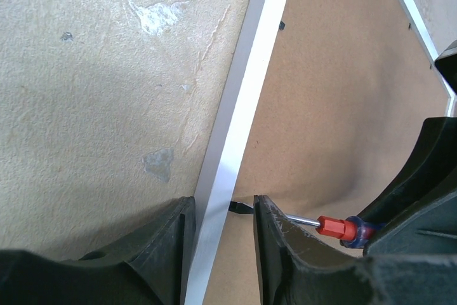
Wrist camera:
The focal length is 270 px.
By how much, and which way, is the screwdriver off to the side of the gripper? Tell me briefly.
Something like 8 cm to the right.
